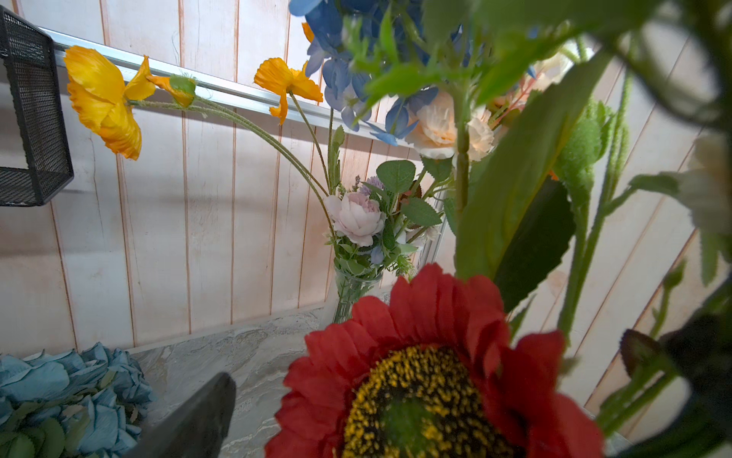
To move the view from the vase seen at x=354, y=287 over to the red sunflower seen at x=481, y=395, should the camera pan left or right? Right.
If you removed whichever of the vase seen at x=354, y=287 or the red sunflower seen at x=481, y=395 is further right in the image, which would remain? The vase.
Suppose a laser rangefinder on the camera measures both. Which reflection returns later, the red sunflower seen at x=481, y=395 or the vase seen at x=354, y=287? The vase.
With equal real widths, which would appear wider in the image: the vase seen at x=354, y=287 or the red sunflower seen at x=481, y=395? The red sunflower.
